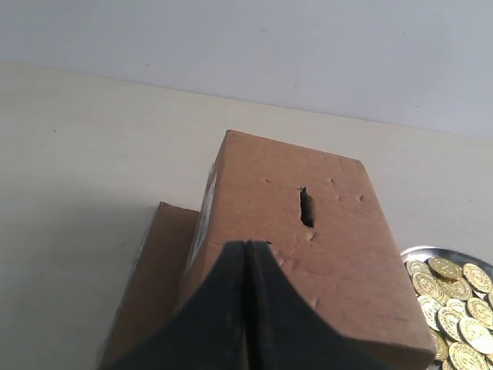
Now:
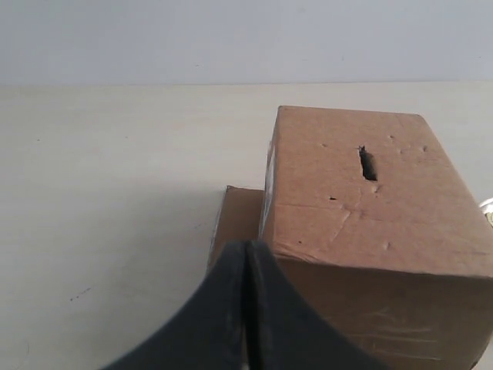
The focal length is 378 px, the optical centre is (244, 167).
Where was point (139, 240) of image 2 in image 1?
[51, 253]
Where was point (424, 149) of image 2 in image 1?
[360, 198]
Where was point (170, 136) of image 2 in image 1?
[106, 137]
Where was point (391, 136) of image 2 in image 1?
[332, 181]
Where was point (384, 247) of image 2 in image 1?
[313, 303]
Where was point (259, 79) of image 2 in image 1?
[210, 90]
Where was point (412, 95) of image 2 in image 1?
[353, 132]
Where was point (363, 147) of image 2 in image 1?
[304, 188]
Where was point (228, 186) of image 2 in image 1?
[161, 203]
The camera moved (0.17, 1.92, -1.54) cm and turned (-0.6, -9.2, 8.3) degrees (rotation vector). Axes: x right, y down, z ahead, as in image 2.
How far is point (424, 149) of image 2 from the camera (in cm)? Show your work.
Match in image 1: (360, 198)
Lens distortion: small
With the camera's turn undone = (360, 198) rotated by (0.6, 9.2, -8.3) degrees = (433, 173)
Shift in y = 173 - 149 = 24 px
Pixels from centre = 173 - 167 = 6 px
Depth = (focal length * move down - pixels from centre * move ahead) / shift = (378 * 1.92 - 6 * (-1.54)) / 24 = (725.76 - (-9.24)) / 24 = 735 / 24 = 30.6 cm
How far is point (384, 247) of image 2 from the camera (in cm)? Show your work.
Match in image 1: (313, 303)
Lens distortion: small
With the camera's turn undone = (313, 303) rotated by (0.6, 9.2, -8.3) degrees = (398, 289)
Shift in y = 289 - 247 = 42 px
Pixels from centre = 289 - 167 = 122 px
Depth = (focal length * move down - pixels from centre * move ahead) / shift = (378 * 1.92 - 122 * (-1.54)) / 42 = (725.76 - (-187.88)) / 42 = 913.64 / 42 = 21.8 cm
